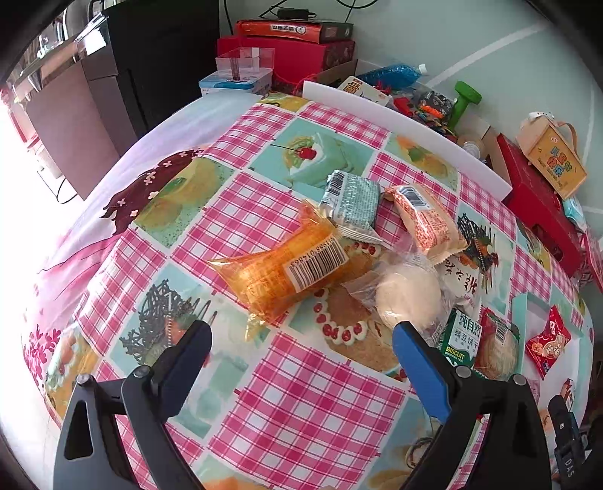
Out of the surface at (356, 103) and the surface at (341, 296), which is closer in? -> surface at (341, 296)
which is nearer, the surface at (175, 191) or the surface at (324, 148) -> surface at (175, 191)
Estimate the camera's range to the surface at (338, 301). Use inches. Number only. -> 7.5
